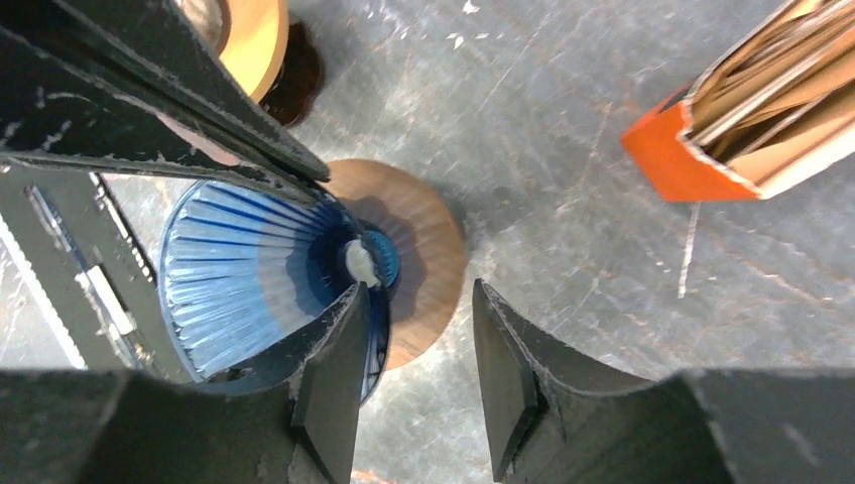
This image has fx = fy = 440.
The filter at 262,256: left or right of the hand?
left
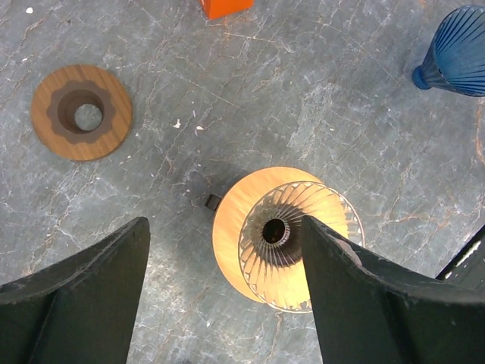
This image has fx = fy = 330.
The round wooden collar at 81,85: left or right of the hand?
left
